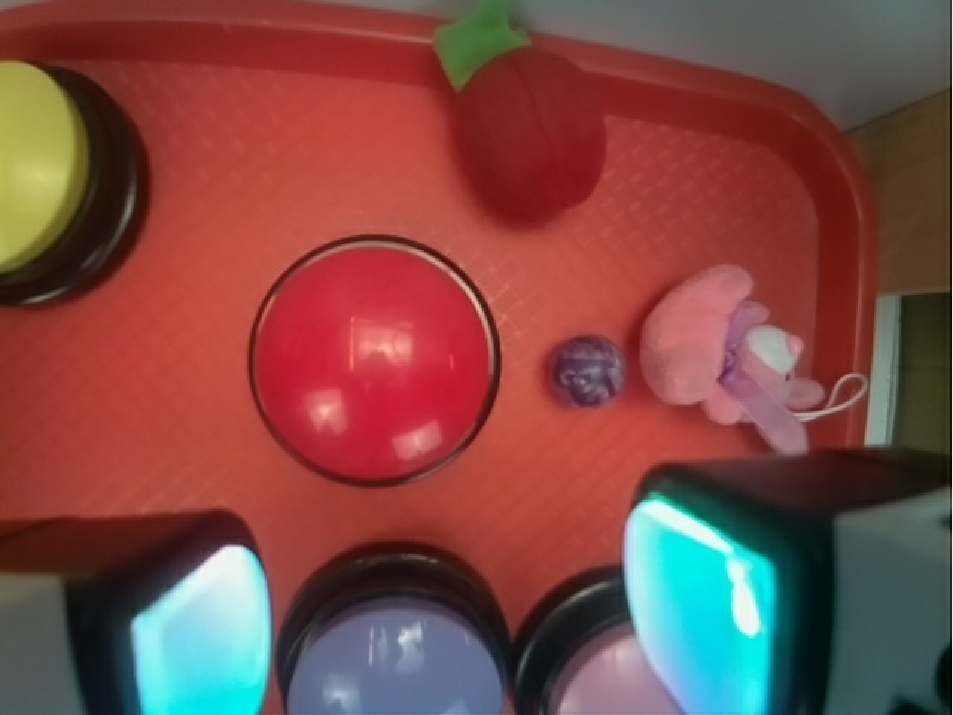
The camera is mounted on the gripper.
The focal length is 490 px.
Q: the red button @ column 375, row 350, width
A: around 3.0 inches
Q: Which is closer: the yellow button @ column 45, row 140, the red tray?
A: the yellow button
